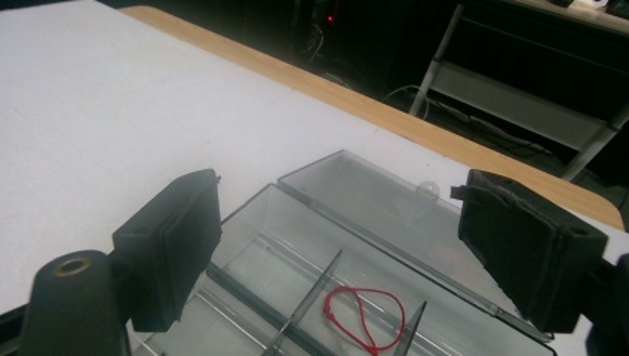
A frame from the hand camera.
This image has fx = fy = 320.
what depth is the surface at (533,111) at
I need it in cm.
Roughly 144.2 centimetres from the viewpoint.
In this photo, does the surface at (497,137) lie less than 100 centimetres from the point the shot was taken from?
no
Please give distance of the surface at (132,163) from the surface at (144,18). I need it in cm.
39.6 centimetres
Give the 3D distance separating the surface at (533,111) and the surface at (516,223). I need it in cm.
Just about 168.6 centimetres.
